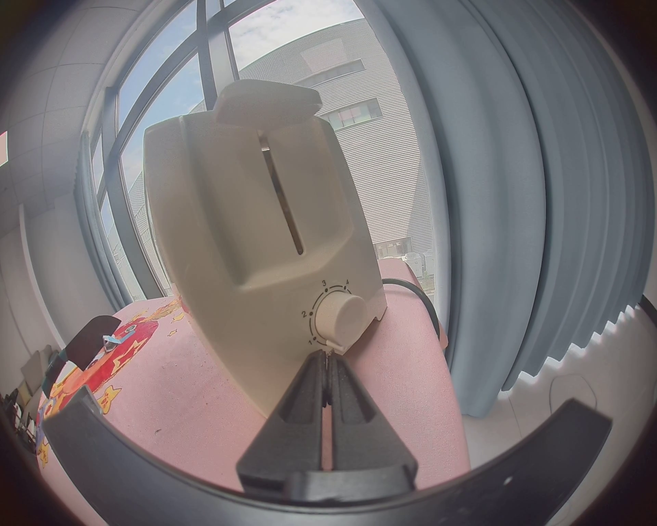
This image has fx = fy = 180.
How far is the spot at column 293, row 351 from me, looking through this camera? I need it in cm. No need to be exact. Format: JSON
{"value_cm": 8}
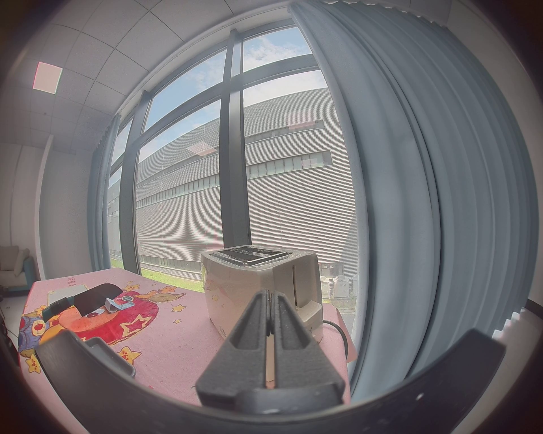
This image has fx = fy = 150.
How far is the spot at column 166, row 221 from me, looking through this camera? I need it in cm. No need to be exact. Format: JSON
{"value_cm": 102}
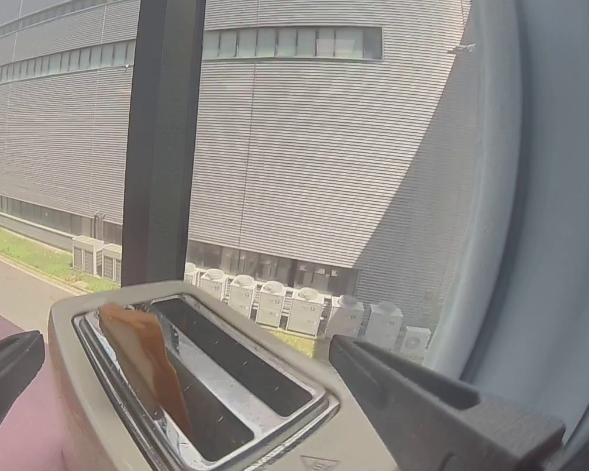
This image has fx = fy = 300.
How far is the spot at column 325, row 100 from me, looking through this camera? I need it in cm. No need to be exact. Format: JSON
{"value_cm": 55}
